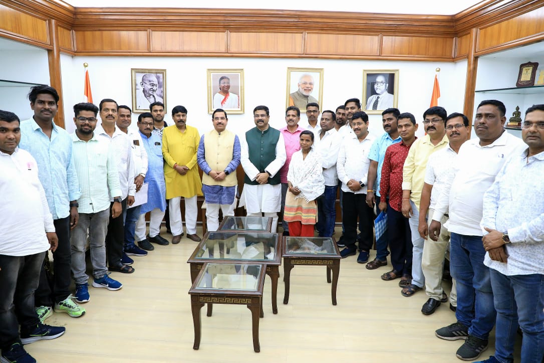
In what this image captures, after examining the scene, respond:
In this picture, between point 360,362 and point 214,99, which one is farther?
point 214,99

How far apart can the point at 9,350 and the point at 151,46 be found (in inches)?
173

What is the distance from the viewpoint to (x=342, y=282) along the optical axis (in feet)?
11.8

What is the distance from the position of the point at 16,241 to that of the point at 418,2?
5927 mm

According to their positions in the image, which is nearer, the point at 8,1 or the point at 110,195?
the point at 110,195

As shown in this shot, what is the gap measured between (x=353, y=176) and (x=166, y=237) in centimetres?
260

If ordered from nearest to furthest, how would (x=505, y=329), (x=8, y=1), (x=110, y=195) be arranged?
(x=505, y=329), (x=110, y=195), (x=8, y=1)

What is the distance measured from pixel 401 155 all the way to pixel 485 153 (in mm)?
1156

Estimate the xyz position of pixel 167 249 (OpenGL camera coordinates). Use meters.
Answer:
(-1.29, -0.83, -4.43)

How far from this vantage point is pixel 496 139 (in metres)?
2.28

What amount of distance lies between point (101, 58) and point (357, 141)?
407cm

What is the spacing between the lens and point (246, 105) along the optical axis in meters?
5.62

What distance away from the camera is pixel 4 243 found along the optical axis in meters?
2.15

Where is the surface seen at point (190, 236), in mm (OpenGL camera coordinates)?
(-1088, -729, -4789)

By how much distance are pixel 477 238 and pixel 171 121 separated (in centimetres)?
460

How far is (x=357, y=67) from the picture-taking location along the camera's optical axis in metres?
5.52

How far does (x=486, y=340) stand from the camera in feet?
8.00

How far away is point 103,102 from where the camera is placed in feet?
11.4

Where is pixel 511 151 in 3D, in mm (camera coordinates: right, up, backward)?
(1463, 185, -2201)

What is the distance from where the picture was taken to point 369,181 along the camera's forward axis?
12.9ft

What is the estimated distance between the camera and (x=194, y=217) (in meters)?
4.82

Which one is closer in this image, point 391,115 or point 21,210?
point 21,210

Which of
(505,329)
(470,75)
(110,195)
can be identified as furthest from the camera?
(470,75)
